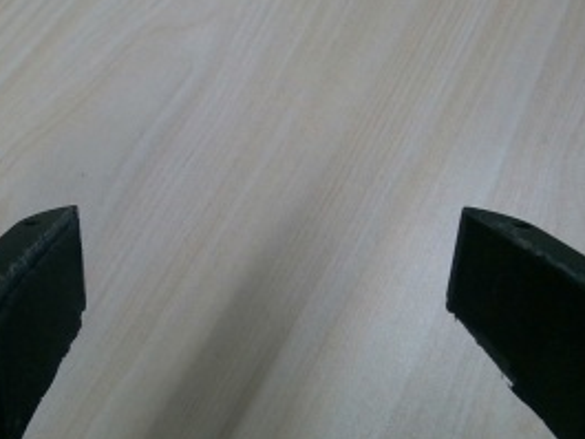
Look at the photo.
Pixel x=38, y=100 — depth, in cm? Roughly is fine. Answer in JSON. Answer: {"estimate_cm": 17}
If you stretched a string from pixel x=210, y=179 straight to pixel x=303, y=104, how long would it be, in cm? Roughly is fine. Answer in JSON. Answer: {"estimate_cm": 5}
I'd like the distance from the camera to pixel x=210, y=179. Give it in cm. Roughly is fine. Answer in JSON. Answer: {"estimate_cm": 18}
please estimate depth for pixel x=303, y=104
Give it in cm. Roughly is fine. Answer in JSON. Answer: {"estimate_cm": 19}
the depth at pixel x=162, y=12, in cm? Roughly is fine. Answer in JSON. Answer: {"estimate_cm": 19}
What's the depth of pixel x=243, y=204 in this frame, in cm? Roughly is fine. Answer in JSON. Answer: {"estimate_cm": 18}
